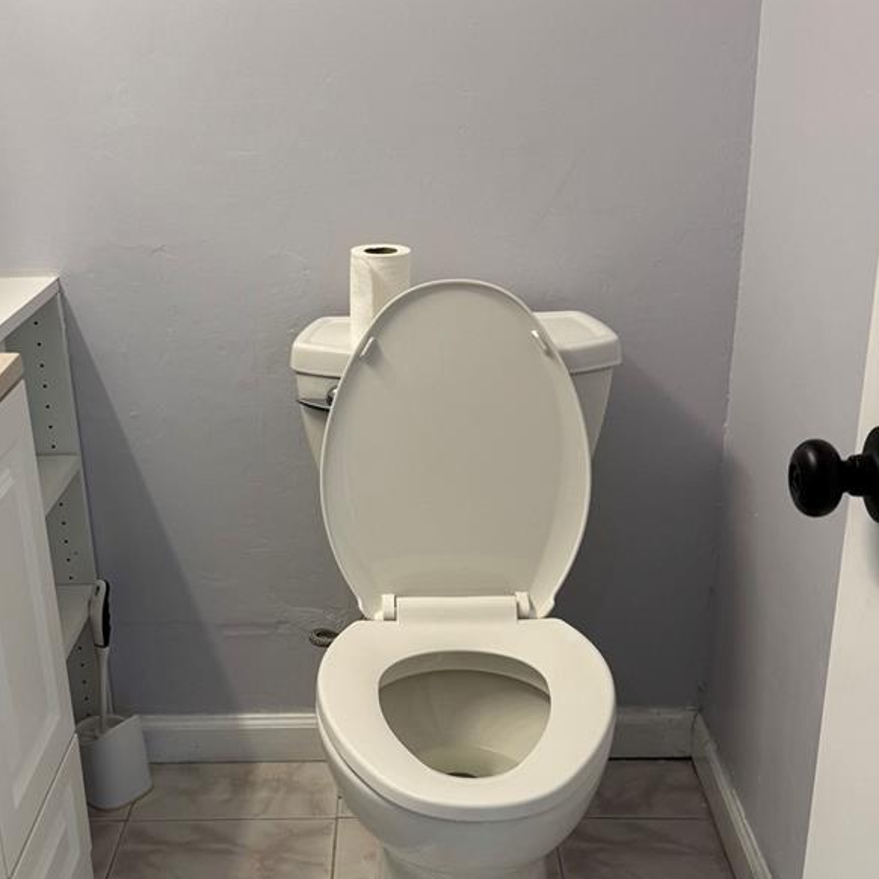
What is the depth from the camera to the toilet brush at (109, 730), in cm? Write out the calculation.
Edges: (96, 583), (123, 808)
True size across the line of sight ≈ 37.3 cm
Size in pixels = √((123 − 96)² + (808 − 583)²) = 227 px
Focal length ≈ 1260 px
Depth = focal length × true size / size in pixels = 1260 × 37.3 / 227 = 207.0 cm
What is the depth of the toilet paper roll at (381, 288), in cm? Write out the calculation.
Edges: (356, 245), (356, 346)
True size across the line of sight ≈ 13.7 cm
Size in pixels = 346 − 245 = 101 px
Depth = focal length × true size / size in pixels = 1260 × 13.7 / 101 = 170.9 cm
